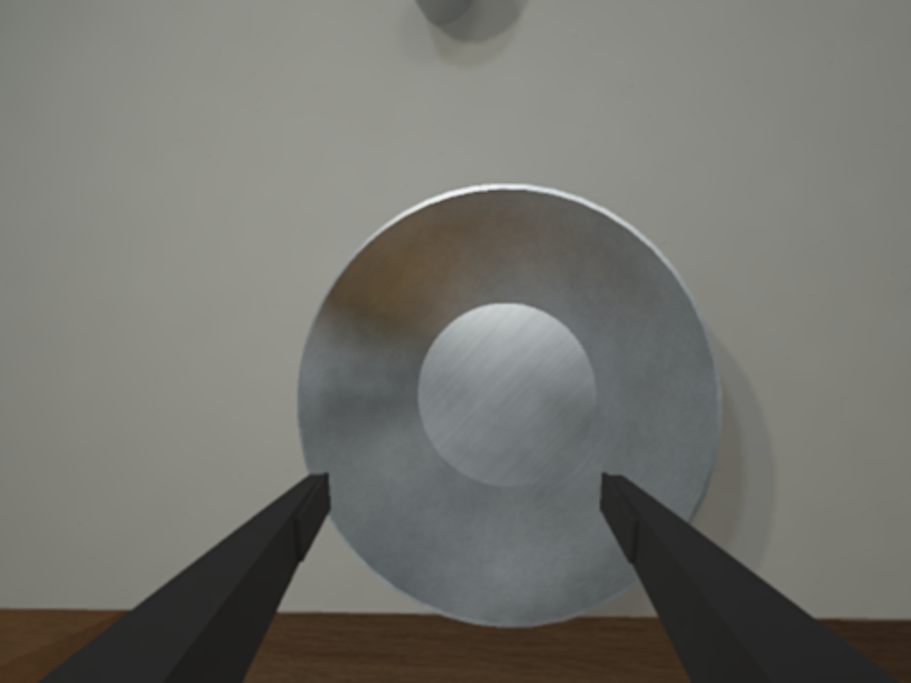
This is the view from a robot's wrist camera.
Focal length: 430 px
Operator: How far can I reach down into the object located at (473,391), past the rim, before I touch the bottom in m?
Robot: 0.068
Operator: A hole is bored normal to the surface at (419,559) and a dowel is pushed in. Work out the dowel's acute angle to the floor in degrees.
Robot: 39
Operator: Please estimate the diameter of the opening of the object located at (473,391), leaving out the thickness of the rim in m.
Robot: 0.255
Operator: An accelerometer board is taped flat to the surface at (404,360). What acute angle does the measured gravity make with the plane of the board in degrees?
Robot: 45
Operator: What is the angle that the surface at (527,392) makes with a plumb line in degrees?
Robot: 90
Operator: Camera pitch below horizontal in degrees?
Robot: 69
